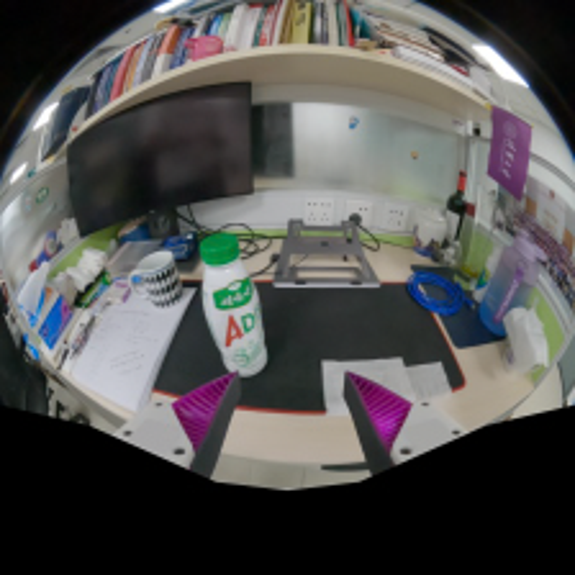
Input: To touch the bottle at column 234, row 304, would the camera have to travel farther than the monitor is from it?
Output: no
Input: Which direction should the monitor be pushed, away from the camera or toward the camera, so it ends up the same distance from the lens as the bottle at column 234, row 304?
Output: toward the camera
